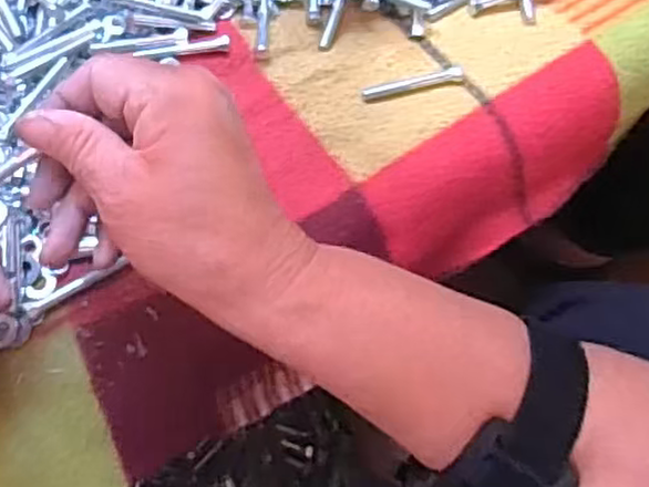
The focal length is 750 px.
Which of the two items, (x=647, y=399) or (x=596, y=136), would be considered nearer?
(x=647, y=399)

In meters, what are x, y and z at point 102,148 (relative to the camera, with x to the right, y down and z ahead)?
(-0.085, -0.036, 0.274)

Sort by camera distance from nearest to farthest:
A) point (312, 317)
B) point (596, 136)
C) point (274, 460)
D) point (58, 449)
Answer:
1. point (312, 317)
2. point (58, 449)
3. point (596, 136)
4. point (274, 460)

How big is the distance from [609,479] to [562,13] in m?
0.301

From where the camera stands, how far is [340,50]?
1.451 ft

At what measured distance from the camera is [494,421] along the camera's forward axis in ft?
0.942

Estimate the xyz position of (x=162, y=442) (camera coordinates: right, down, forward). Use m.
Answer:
(-0.084, 0.099, 0.388)

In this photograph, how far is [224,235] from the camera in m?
0.262

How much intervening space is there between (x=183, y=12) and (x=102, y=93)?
16.1cm

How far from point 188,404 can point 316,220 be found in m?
0.115

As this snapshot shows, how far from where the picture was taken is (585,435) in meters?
0.288

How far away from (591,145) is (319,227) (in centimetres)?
19.0

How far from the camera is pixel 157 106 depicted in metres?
0.262

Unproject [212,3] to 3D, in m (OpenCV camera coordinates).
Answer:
(-0.067, -0.144, 0.429)

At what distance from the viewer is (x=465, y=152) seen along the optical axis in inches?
17.07

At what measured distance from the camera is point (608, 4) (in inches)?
19.18

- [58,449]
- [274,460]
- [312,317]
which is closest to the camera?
[312,317]

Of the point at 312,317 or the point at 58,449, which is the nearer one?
the point at 312,317

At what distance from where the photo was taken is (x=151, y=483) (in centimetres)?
55.0

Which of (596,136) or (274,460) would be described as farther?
(274,460)

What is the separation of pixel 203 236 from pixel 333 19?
0.754 ft

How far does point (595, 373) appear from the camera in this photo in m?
0.299

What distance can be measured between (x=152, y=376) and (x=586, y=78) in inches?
12.05
